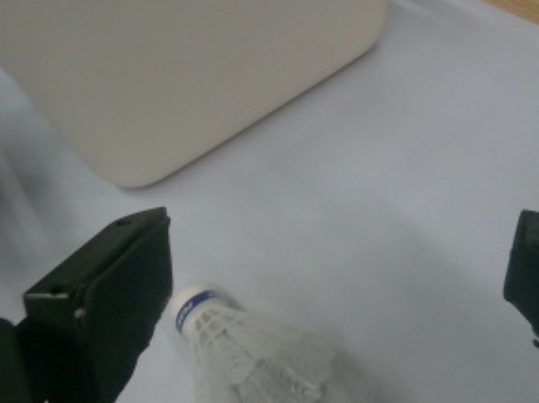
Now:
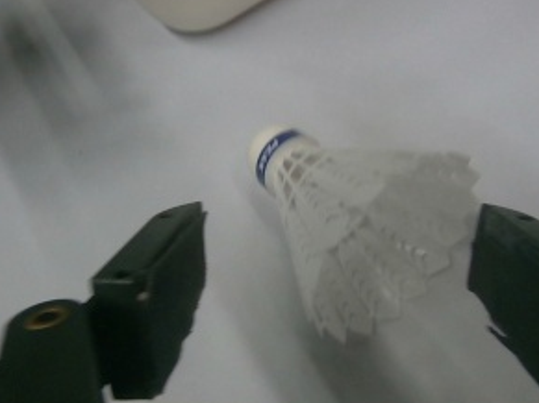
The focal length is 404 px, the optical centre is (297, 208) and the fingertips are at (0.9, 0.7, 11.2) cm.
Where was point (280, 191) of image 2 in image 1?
[195, 342]
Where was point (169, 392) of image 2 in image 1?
out of view
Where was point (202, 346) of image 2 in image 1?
out of view
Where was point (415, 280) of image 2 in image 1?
out of view
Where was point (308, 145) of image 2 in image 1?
[223, 305]
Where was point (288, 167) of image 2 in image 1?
[206, 319]
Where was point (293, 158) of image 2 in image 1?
[211, 313]
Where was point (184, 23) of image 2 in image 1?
[126, 183]
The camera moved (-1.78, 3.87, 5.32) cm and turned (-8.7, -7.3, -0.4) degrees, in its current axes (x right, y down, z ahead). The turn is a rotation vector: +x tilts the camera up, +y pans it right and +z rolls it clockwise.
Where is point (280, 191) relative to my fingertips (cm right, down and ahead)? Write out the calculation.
In image 1: (195, 342)
Lens distortion: small
Corrected for the turn = (195, 342) rotated by (8.7, 7.3, 0.4) degrees = (250, 274)
Disparity in y = 274 - 191 = 83 px
Pixels from centre = 274 - 208 = 66 px
Depth = (focal length * move down - pixels from centre * move ahead) / disparity = (404 * 3.87 - 66 * 5.32) / 83 = (1563.48 - 351.12) / 83 = 1212.36 / 83 = 14.6 cm
Right of the camera = (x - centre x) * depth / focal length = (280 - 297) * 14.6 / 404 = -0.6 cm
Down from the camera = (y - centre y) * depth / focal length = (191 - 208) * 14.6 / 404 = -0.6 cm
Offset = (right, down, depth) - fingertips = (-0.6, -0.6, 14.6) - (0.9, 0.7, 11.2) = (-1.5, -1.3, 3.4) cm
Between the fingers? no
